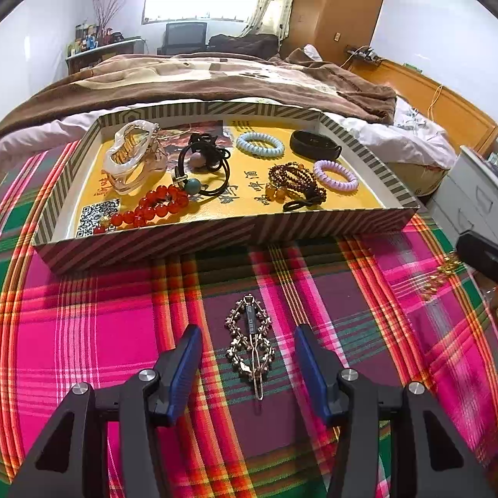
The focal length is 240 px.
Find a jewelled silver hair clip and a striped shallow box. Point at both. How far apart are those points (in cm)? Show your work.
Jewelled silver hair clip: at (250, 340), depth ≈ 12.9 cm
Striped shallow box: at (214, 238), depth ≈ 14.5 cm
Gap in the image plane ≈ 6.4 cm
Depth gap = 14.5 − 12.9 = 1.6 cm
Distance = √(gap in the image plane² + depth gap²) = √(6.4² + 1.6²) = 6.6 cm
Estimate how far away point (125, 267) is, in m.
0.142
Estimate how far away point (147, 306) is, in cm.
13.1
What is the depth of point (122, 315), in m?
0.125
